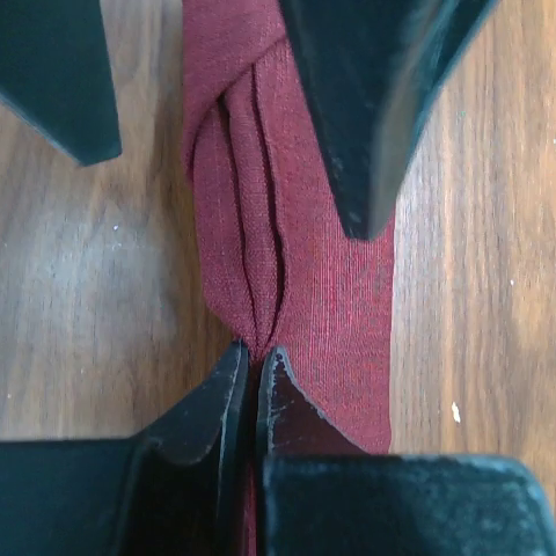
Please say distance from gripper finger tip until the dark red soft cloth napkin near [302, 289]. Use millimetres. ~26 millimetres
